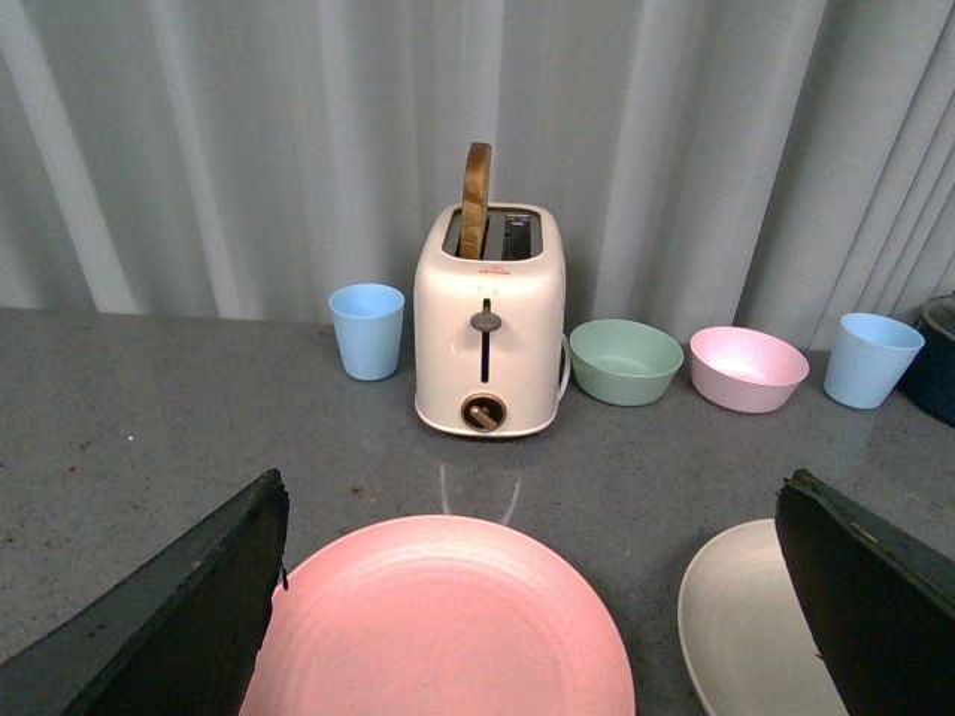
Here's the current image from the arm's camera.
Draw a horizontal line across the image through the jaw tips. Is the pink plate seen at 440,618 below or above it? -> Below
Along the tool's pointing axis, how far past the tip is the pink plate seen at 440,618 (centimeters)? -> About 18.1 cm
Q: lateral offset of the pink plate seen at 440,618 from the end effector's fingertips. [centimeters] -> 3.2 cm left
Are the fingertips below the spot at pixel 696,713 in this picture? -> No
